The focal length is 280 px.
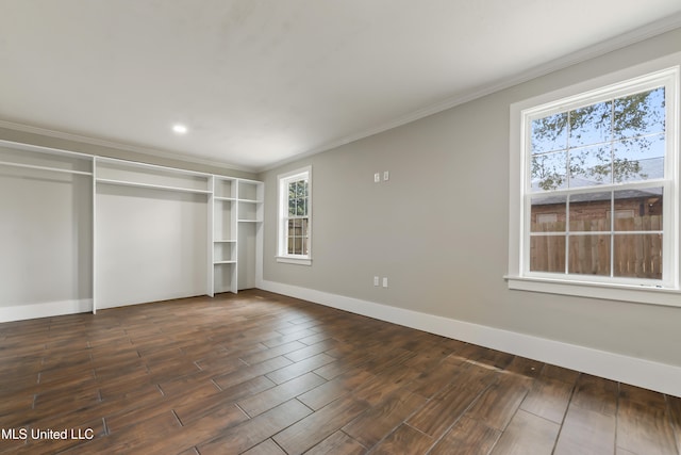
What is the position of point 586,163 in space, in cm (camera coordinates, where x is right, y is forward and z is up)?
(207, 238, 54)

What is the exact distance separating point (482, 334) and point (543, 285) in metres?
0.73

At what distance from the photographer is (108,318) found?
3.76m

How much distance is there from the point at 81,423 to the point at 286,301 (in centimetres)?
319

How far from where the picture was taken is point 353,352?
2643mm

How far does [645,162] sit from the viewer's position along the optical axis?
2.13 meters

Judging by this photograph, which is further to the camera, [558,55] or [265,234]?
[265,234]

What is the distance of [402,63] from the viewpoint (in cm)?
240

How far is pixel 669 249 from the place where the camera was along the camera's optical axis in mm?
2002

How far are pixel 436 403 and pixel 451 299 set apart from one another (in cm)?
136

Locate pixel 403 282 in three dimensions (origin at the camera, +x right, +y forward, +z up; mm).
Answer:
(775, 3459, -677)

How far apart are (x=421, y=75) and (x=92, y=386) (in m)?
3.61

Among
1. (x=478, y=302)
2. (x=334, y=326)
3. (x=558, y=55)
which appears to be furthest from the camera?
(x=334, y=326)

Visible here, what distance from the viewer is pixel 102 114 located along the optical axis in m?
3.35

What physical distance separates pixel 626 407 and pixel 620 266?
3.30 feet

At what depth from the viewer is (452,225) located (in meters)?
3.04

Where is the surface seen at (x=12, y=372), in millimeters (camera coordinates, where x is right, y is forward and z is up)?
(-2570, 2213, -1133)

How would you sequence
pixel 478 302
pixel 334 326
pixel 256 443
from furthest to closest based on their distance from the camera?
pixel 334 326 → pixel 478 302 → pixel 256 443

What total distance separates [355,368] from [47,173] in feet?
15.7

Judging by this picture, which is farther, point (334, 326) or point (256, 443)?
point (334, 326)

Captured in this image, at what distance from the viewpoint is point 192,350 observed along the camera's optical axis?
2703mm

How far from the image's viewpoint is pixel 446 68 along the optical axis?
2479 millimetres

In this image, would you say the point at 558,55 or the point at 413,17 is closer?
the point at 413,17
